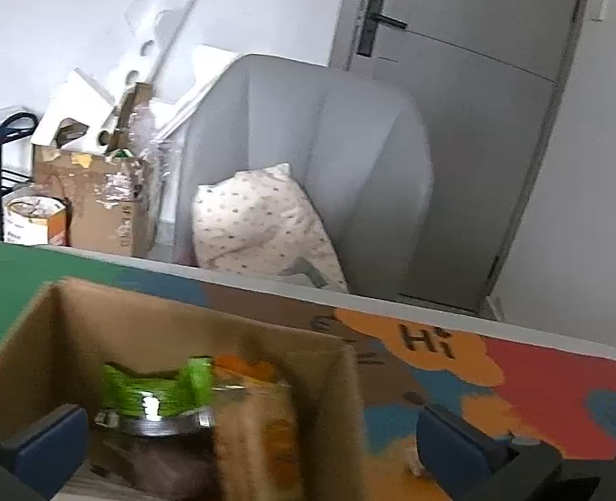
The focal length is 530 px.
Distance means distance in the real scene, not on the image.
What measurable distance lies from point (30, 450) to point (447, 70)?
1915mm

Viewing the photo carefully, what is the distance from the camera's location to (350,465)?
202 millimetres

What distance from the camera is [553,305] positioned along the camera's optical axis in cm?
162.7

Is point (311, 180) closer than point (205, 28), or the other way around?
point (311, 180)

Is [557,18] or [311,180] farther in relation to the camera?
[557,18]

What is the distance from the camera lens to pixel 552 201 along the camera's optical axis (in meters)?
1.76

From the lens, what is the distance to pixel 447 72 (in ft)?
5.89

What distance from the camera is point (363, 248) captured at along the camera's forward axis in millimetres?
1016

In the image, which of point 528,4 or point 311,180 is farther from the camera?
point 528,4

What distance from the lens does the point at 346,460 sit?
0.674ft

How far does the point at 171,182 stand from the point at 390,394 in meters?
1.61

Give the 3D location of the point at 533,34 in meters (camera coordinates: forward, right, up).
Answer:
(1.721, 0.841, 0.797)

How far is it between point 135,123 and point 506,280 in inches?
59.06

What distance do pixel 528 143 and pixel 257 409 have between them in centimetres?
193.8

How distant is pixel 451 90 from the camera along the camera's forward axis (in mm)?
1819

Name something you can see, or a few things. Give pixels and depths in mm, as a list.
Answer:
- green packet [153,392]: 247 mm
- orange packet [259,449]: 216 mm
- box [352,413]: 219 mm

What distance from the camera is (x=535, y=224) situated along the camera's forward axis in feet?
6.13

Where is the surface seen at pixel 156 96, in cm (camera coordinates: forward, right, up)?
(180.1, -53.5, 56.0)
